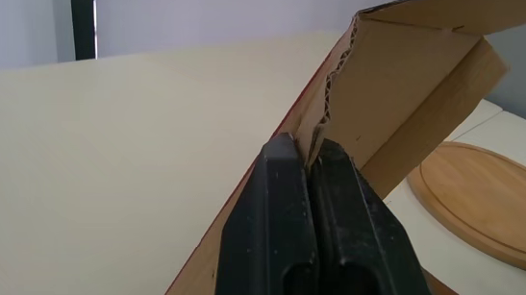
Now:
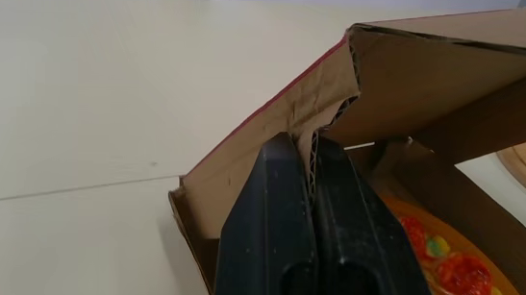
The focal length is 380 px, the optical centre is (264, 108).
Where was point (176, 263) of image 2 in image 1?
out of view
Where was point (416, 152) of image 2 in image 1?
hidden
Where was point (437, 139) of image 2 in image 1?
hidden
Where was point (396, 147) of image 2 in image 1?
hidden
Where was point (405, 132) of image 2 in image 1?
hidden
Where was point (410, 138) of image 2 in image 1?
hidden
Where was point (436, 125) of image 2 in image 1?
hidden
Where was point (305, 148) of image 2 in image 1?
on the gripper
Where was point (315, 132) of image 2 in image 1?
on the gripper
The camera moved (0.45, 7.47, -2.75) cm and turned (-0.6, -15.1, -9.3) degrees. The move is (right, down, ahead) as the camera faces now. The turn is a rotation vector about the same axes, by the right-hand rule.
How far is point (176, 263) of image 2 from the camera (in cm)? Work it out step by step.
Same point in image 1: out of view, so can't triangulate
Depth by eye ≈ 22.2 cm
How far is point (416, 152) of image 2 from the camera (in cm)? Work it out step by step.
Same point in image 1: hidden, so can't triangulate
Depth by eye ≈ 29.6 cm
